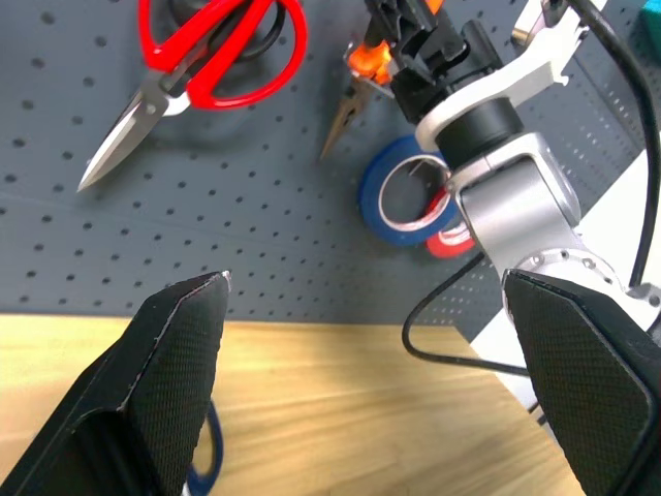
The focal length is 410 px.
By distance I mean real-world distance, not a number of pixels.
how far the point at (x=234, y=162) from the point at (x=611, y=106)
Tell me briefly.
roughly 18.6 inches
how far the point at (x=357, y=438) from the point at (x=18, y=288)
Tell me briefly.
roughly 12.2 inches
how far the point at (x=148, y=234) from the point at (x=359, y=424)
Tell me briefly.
roughly 10.5 inches
